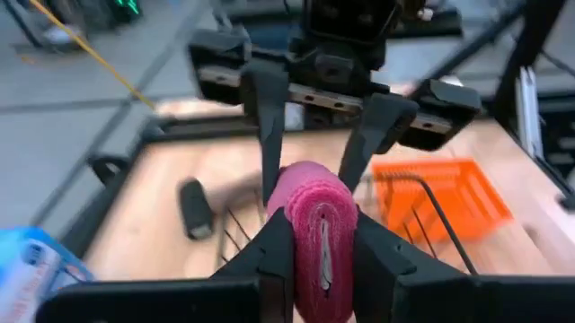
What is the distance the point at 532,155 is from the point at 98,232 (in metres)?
0.738

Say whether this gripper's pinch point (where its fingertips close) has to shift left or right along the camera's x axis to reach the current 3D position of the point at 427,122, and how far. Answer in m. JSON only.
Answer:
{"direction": "right", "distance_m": 0.081}

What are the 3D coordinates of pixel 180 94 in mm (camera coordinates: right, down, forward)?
(-961, -610, 2535)

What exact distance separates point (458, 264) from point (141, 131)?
0.619m

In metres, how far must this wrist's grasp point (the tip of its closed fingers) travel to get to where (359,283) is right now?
0.035

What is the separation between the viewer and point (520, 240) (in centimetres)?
39.1

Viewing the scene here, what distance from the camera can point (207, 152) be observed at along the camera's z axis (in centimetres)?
58.0

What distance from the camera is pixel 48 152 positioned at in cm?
205.8

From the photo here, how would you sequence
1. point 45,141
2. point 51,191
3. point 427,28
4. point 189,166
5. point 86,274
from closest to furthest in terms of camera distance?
point 86,274
point 189,166
point 427,28
point 51,191
point 45,141

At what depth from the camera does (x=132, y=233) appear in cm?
44.8

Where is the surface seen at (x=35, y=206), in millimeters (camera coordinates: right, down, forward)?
(-1479, 248, 1672)

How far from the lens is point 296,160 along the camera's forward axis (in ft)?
1.780

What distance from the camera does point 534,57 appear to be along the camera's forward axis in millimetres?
498

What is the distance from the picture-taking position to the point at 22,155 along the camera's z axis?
6.735 feet

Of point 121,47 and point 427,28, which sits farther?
point 121,47

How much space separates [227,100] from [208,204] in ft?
0.962

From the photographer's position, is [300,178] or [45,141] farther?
[45,141]

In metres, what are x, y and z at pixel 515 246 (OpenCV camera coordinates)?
(0.302, 0.110, 0.385)

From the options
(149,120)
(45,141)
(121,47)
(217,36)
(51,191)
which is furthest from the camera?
(121,47)

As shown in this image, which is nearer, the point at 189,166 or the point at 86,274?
the point at 86,274

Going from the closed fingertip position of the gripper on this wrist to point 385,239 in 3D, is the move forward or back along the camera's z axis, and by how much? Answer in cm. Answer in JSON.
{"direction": "back", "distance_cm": 3.4}

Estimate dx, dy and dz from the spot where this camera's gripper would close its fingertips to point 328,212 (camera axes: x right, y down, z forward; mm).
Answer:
(1, -5, -22)

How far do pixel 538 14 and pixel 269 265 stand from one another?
0.615 metres

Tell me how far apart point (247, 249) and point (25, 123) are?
3185 mm

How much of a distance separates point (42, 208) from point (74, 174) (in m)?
0.279

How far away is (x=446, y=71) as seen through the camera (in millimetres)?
514

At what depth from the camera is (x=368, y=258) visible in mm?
71
